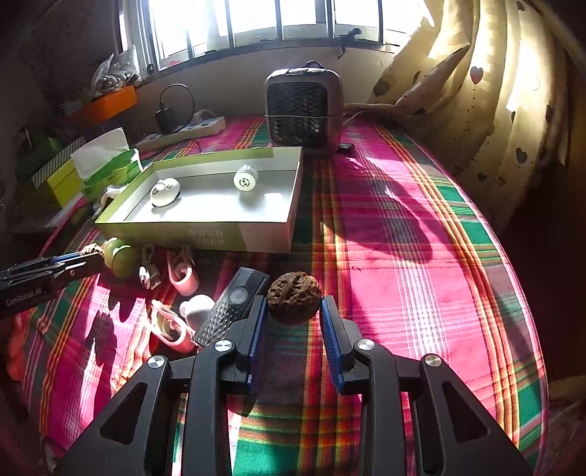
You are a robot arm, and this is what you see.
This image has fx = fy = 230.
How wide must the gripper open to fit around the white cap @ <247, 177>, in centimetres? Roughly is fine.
3
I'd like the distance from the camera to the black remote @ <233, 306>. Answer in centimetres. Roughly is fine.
14
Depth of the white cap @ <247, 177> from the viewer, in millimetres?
244
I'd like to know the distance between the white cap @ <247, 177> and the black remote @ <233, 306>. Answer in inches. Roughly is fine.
6
